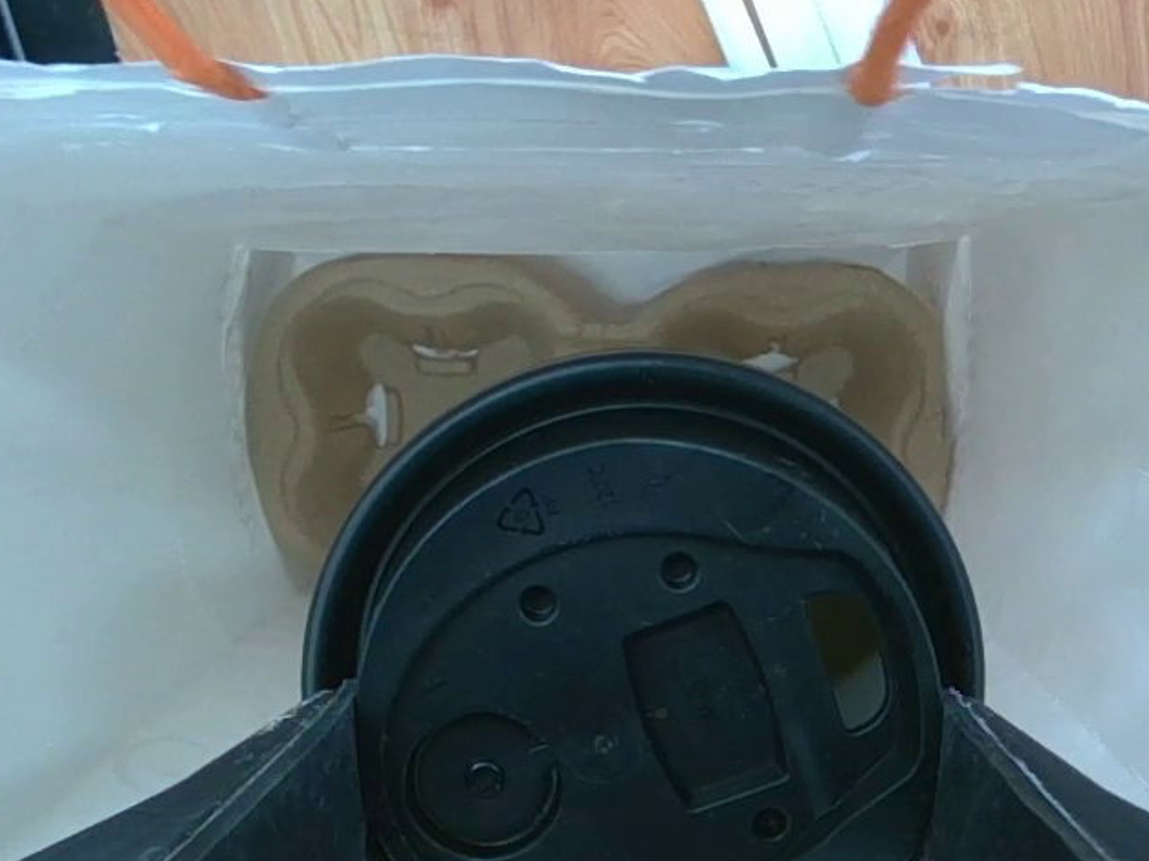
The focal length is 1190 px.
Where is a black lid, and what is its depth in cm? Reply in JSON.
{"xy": [649, 621], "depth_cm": 14.0}
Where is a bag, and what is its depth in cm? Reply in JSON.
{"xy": [6, 242], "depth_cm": 18.1}
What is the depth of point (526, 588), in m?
0.139
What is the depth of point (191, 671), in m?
0.243
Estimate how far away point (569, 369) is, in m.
0.145
